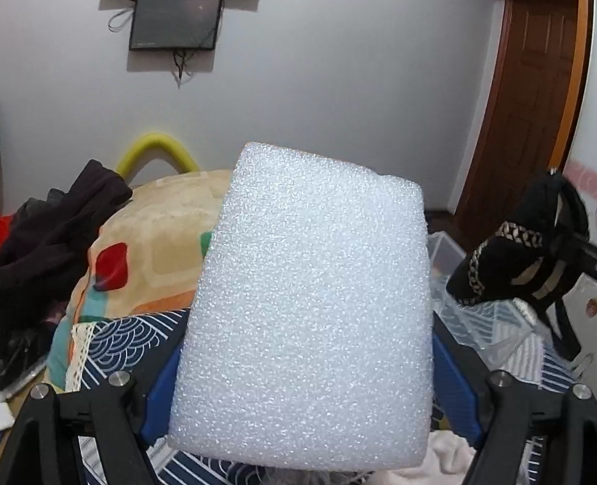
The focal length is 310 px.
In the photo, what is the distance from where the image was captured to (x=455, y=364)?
3.07 inches

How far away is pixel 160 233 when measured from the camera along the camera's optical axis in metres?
0.543

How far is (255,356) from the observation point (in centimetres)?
8.4

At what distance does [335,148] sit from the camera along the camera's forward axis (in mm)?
1706

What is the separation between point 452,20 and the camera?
145.6cm

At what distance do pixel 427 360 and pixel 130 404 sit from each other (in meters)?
0.088

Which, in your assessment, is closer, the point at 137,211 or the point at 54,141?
the point at 137,211

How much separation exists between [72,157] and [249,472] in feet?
5.151

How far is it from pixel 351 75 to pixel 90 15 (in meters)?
1.390

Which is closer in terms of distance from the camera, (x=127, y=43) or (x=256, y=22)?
(x=127, y=43)

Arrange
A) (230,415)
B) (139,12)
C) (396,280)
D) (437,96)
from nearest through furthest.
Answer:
(230,415), (396,280), (139,12), (437,96)

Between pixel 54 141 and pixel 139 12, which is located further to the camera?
pixel 54 141

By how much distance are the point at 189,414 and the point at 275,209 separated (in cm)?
7.2

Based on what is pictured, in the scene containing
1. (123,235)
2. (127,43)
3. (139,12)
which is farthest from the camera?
(127,43)

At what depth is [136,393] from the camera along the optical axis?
0.067 metres

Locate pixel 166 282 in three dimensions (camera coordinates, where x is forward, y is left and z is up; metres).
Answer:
(0.506, 0.230, -0.071)

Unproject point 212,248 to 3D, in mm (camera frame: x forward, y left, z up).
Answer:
(98, 28, -2)

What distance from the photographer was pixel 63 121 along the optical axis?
107.2cm

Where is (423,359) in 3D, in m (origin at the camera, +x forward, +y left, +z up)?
(0.089, -0.040, -0.038)

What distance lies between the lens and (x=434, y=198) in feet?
7.309

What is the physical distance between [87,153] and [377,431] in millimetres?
1615

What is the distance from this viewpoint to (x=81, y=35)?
0.900 metres

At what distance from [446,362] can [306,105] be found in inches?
63.42
